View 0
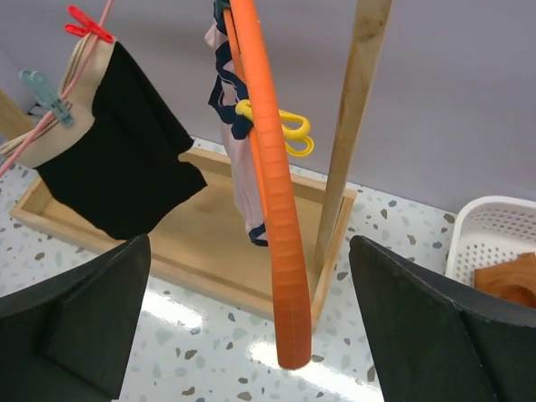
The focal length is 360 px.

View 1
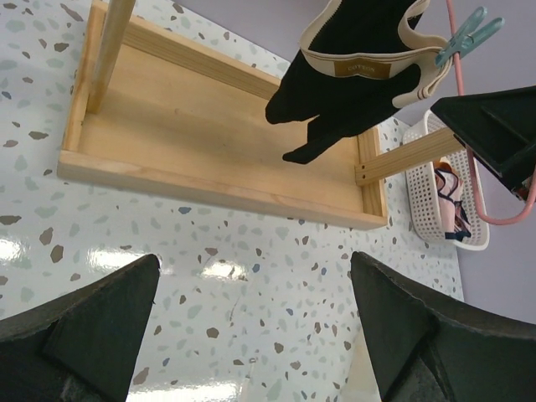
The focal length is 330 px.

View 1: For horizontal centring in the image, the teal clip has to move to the left.
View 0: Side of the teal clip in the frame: left.
